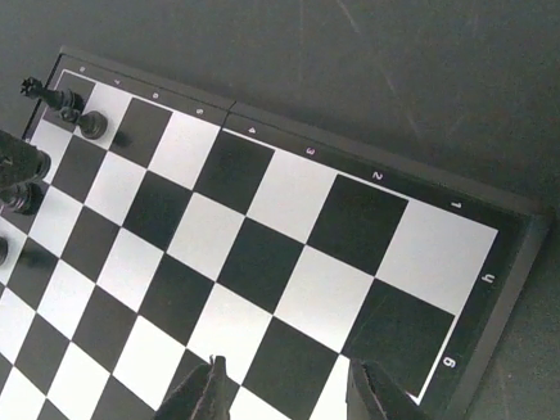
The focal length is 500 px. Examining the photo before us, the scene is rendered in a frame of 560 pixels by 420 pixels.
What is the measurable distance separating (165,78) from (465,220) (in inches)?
6.47

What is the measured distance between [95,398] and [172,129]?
134mm

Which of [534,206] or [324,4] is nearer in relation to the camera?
[534,206]

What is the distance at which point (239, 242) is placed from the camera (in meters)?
0.216

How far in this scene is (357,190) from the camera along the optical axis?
0.198m

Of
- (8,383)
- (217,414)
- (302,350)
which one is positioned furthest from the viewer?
(8,383)

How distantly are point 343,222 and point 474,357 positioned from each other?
0.067m

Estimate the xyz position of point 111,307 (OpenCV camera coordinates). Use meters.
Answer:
(-0.082, 0.047, 0.241)

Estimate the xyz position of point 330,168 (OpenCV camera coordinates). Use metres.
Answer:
(0.021, -0.017, 0.205)

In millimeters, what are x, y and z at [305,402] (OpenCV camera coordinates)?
(9, 73, 189)

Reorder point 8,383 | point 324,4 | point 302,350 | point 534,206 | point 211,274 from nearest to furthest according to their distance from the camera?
point 534,206, point 302,350, point 211,274, point 324,4, point 8,383

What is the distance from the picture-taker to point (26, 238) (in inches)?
11.00

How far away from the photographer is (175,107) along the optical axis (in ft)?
0.819

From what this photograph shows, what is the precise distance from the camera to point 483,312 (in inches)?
6.64

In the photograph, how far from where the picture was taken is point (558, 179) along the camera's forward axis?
0.181 meters

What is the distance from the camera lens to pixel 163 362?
0.221m

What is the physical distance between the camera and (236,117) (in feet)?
0.760

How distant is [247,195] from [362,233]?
5.5 cm

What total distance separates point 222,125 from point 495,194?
0.122m

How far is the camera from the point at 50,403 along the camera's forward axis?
0.246m

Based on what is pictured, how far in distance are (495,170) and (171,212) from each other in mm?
141

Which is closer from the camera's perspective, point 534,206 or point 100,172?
point 534,206

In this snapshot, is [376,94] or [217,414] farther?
[376,94]
